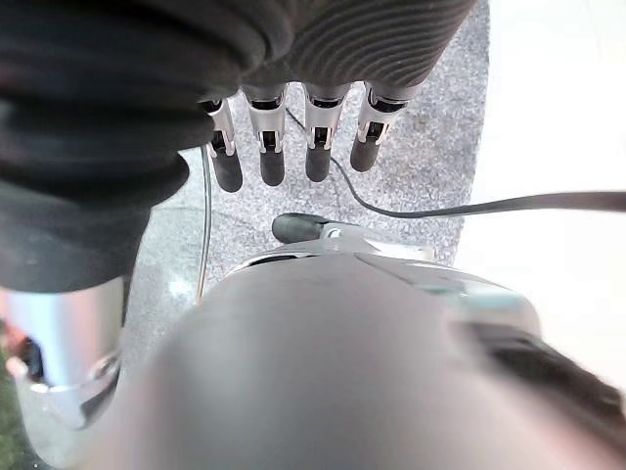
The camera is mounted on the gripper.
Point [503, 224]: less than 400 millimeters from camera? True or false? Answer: False.
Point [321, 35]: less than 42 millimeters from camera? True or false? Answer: False.
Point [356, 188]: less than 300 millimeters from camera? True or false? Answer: False.
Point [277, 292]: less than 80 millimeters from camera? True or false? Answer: False.
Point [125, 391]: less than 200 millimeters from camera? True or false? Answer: True.
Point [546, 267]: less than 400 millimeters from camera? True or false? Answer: False.
